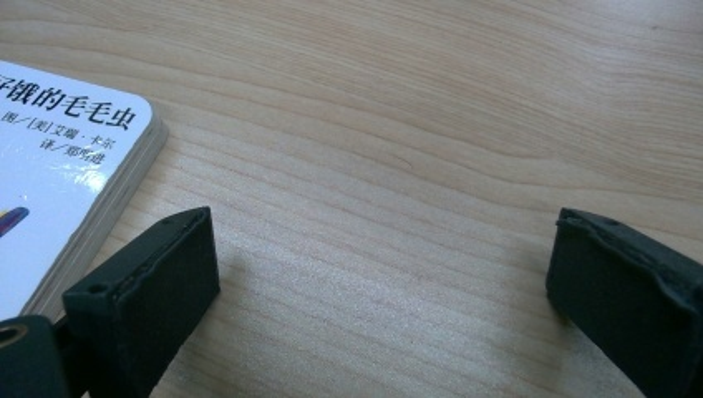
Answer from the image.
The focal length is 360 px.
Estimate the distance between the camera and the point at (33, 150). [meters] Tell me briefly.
Maybe 0.103 meters.

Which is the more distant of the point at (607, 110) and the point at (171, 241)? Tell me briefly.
The point at (607, 110) sits farther back.

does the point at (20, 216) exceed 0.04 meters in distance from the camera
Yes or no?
yes

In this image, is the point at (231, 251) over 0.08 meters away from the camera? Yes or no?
yes

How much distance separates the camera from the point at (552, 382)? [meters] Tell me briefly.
Around 0.086 meters.

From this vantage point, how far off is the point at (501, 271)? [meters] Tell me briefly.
Around 0.099 meters.

